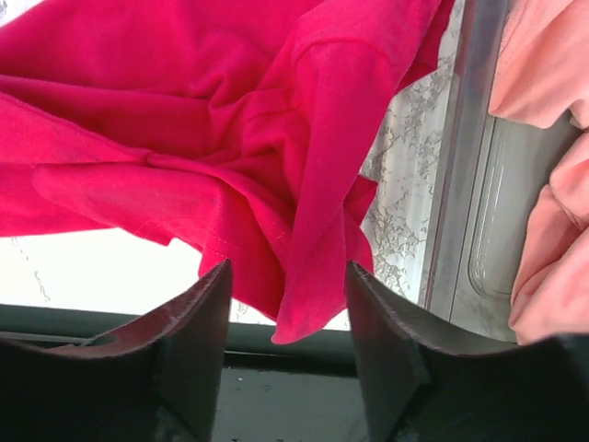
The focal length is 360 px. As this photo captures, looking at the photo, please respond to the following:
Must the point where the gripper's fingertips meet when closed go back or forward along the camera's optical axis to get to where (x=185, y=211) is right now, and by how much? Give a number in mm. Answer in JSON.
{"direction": "forward", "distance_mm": 36}

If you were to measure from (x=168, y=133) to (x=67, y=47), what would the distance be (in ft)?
0.251

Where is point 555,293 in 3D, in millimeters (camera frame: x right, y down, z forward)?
(158, 43, 213)

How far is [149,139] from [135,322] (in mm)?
142

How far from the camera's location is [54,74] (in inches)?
8.06

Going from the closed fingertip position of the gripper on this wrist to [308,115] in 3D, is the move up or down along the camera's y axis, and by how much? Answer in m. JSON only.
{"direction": "up", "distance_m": 0.072}

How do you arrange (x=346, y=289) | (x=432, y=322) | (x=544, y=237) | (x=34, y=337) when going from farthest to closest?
(x=34, y=337), (x=544, y=237), (x=346, y=289), (x=432, y=322)

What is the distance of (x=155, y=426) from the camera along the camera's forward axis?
0.223 ft

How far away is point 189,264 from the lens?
0.252 metres

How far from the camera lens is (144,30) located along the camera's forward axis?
206 mm

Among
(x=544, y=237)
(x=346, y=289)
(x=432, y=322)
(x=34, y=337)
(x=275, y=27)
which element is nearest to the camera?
(x=432, y=322)

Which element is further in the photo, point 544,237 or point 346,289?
point 544,237

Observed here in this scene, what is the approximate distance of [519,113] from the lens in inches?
7.91

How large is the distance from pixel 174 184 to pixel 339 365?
18.2 cm

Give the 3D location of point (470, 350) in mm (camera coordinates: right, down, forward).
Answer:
(31, 22, 62)

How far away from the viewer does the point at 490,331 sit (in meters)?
0.257

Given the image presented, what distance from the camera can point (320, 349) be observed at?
265 millimetres

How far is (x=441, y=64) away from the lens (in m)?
0.217

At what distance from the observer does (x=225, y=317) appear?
0.126 meters

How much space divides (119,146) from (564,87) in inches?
8.88

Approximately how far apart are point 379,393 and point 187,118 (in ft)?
0.578

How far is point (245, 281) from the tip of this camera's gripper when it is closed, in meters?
0.026

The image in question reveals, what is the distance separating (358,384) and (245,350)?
8.9cm

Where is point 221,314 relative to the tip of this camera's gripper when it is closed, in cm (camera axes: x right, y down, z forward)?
(-2.2, 1.0, -2.9)

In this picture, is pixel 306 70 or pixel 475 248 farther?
pixel 475 248

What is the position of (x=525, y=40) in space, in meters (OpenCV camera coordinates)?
(0.120, -0.093, 0.183)

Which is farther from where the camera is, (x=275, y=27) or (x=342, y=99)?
(x=275, y=27)
